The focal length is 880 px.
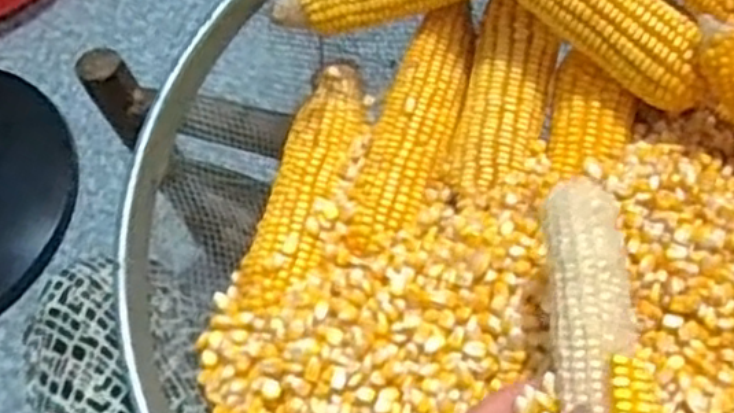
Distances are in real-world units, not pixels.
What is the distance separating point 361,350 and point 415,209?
9.8cm

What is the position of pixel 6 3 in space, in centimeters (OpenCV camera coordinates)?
(-43.5, -24.8, 112.1)

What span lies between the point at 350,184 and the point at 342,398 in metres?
0.138

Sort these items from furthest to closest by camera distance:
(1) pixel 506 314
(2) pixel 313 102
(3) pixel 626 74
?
(2) pixel 313 102, (3) pixel 626 74, (1) pixel 506 314

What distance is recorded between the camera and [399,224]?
535mm

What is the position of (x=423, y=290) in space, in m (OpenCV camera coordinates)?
(0.032, 0.046, 0.492)

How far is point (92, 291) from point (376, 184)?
0.178 meters

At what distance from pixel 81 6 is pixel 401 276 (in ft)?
2.554

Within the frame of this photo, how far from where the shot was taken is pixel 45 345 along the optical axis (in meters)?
0.537

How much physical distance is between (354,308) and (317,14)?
0.658 ft

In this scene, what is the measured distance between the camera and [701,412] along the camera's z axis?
0.448m

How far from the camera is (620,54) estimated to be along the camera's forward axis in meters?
0.514

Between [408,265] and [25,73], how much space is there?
0.742 m

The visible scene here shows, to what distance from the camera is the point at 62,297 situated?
549 mm

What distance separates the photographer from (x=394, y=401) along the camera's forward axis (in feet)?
1.563

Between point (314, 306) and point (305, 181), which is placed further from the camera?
point (305, 181)

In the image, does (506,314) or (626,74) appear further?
(626,74)

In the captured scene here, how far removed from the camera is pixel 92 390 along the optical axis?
0.504 metres

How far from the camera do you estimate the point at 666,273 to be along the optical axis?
46.5cm

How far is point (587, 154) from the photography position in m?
0.528

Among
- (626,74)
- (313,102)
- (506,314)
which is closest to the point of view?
(506,314)

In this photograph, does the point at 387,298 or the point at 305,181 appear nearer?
the point at 387,298

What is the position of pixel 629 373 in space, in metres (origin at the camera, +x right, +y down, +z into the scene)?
(0.106, 0.068, 0.350)
